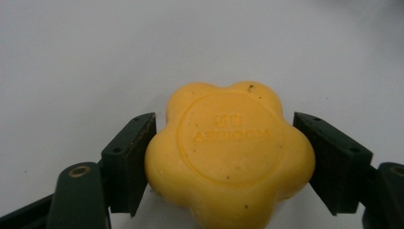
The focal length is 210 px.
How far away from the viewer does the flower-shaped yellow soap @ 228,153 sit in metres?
0.065 m.

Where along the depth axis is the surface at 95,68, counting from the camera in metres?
0.131 m.

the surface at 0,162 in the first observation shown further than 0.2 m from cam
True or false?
False.

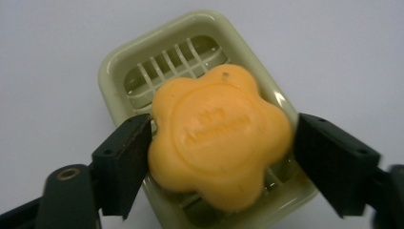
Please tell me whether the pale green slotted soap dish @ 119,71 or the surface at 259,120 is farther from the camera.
The pale green slotted soap dish @ 119,71.

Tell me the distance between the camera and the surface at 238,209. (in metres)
0.074 m.

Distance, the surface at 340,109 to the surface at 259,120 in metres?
0.093 m.

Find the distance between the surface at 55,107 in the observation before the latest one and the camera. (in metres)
0.122 m.

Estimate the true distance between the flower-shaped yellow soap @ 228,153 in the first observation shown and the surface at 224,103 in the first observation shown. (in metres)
0.018 m.

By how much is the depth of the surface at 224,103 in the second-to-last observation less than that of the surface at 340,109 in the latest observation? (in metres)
0.063 m.

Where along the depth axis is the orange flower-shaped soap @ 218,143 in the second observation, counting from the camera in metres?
0.074 m.

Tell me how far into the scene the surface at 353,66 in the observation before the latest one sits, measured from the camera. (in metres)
0.132 m.

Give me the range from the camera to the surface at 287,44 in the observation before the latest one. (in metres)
0.137 m.

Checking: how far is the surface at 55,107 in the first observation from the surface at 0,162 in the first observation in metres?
0.039 m.

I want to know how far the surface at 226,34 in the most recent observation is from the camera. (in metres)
0.122 m.

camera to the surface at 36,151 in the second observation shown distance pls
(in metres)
0.140 m.

